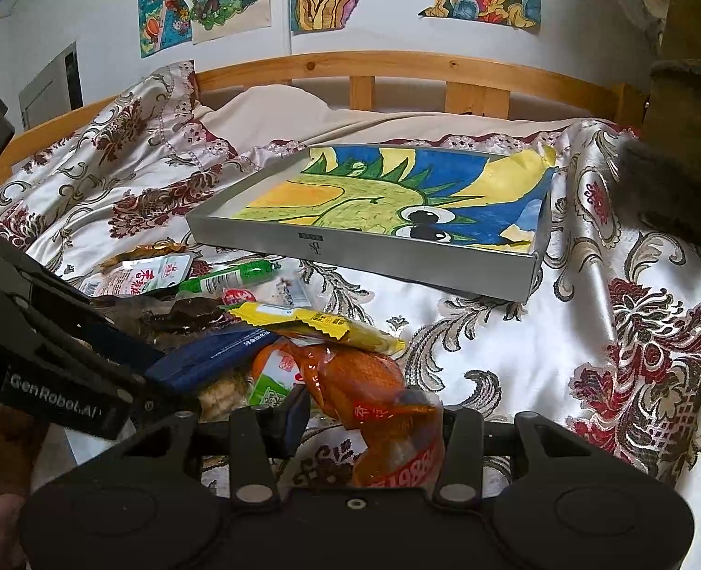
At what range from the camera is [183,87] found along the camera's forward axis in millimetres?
636

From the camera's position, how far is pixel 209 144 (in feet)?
1.841

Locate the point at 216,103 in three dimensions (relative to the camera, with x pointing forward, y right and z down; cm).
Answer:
(73.1, -33.1, -45.5)

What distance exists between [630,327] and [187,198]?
536 mm

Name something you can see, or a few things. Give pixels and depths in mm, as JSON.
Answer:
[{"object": "bed", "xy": [492, 342], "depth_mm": 215}, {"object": "orange packet", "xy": [366, 385], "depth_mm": 126}]

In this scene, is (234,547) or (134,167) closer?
(234,547)

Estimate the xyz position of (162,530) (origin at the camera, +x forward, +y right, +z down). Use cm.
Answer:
(3.8, -3.0, 3.8)

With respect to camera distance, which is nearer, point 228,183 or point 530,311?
point 530,311

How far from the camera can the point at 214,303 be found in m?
0.223

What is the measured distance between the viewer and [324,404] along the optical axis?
0.438 feet

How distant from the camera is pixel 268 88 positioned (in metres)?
0.622

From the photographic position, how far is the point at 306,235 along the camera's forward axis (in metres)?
0.273

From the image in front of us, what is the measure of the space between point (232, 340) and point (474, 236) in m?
0.214

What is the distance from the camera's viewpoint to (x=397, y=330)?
0.727 ft

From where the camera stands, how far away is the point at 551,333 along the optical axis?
20.6 centimetres

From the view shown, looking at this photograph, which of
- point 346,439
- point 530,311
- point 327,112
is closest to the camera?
point 346,439

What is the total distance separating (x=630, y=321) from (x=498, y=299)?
4.01 inches

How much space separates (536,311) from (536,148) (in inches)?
12.06
